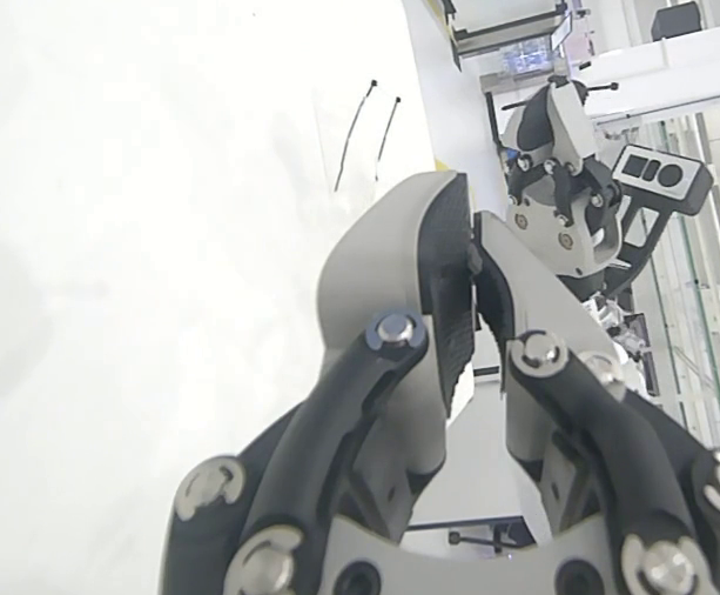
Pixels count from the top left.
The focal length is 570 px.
closer to camera: the point at (165, 325) or the point at (290, 191)? Answer: the point at (165, 325)
which one is more distant the point at (289, 62) or the point at (157, 401) Answer: the point at (289, 62)
Camera distance of the point at (27, 53) (millimeters)? Answer: 209 mm
Camera-to-point at (187, 124) range (millimeters)? Answer: 284 mm
Does the point at (525, 138) fall at a range of less than 600 mm from the camera? Reply YES or NO. Answer: YES
